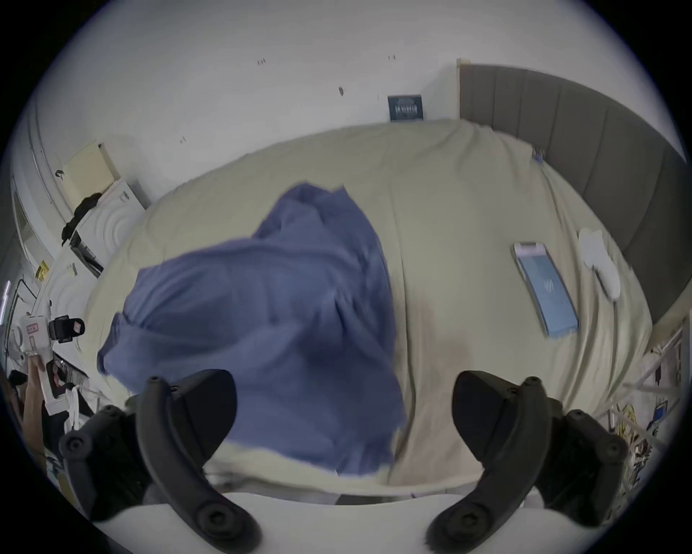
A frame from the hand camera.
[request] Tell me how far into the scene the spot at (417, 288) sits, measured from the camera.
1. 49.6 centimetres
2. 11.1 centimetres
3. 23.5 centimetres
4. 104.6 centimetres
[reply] 3
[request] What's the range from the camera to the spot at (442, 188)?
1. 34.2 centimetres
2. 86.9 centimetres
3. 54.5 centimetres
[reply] 1
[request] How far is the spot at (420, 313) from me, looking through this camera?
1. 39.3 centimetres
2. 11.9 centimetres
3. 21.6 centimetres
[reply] 3
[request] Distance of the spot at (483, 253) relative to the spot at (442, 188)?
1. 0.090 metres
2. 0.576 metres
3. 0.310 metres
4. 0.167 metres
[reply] 4
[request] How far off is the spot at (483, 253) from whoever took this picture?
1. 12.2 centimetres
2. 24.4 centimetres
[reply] 2
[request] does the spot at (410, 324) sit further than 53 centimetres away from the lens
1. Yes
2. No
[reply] 2
